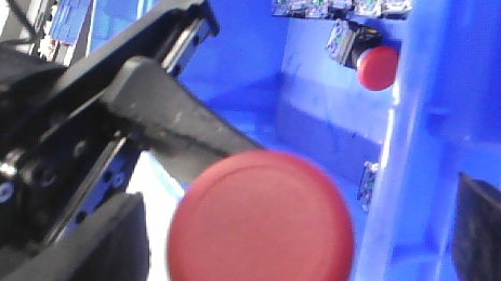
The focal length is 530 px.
[request] Side offset from my fingertips to the red button seen at [261, 238]?
[reply] Left by 0.9 cm.
